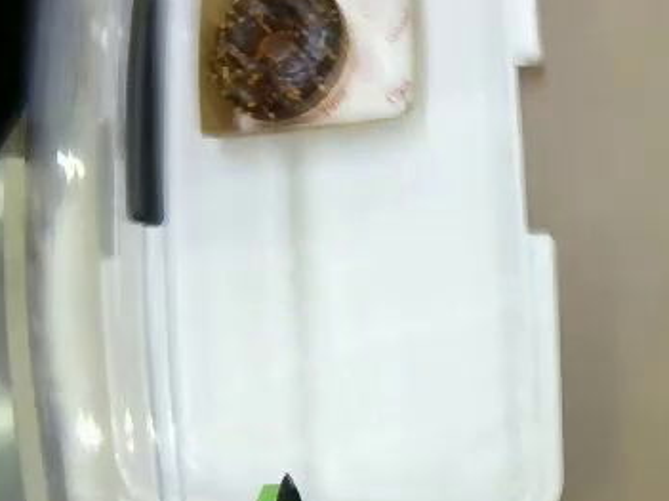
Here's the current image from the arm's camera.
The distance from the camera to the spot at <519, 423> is 39 centimetres.
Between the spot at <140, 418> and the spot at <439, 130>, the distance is 29 centimetres.
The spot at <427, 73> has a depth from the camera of 41 centimetres.
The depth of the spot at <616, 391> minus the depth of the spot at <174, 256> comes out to -10 centimetres.
